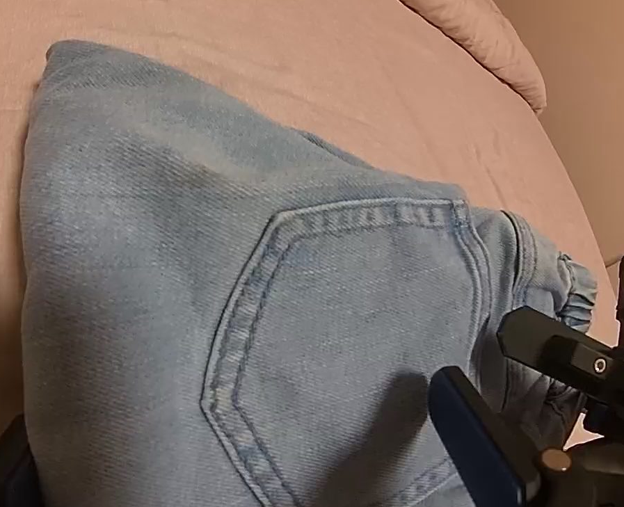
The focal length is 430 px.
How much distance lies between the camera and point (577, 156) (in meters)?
0.988

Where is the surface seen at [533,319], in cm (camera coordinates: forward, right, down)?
(12.9, 7.4, 2.1)

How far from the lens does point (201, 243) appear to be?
9.2cm

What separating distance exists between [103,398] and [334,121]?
17.9 cm

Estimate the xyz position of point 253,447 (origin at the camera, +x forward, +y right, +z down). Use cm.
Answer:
(9.1, -1.3, 4.5)

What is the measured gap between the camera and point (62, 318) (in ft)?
0.242

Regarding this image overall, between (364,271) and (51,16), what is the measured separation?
0.145 meters

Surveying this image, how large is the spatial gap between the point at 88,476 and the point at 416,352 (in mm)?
92

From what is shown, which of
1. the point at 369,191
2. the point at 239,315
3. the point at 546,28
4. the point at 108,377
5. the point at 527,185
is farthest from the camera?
the point at 546,28

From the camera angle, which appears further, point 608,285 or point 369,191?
point 608,285

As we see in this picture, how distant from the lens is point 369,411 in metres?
0.110

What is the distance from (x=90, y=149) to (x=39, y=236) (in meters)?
0.021

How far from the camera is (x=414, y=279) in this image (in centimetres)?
12.4

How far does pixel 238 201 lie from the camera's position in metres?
0.096

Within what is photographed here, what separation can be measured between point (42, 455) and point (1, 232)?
0.183ft

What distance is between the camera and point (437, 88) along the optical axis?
362 millimetres

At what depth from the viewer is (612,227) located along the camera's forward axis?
919 millimetres

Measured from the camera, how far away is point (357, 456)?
0.346 ft

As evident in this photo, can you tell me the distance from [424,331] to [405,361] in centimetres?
1.1

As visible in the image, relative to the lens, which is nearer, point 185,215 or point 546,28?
point 185,215

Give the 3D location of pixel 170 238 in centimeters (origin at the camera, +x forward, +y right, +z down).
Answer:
(8.8, -3.0, -0.3)

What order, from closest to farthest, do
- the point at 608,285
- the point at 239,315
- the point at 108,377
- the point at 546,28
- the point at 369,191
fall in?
the point at 108,377 < the point at 239,315 < the point at 369,191 < the point at 608,285 < the point at 546,28

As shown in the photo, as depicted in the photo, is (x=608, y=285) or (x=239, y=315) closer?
(x=239, y=315)
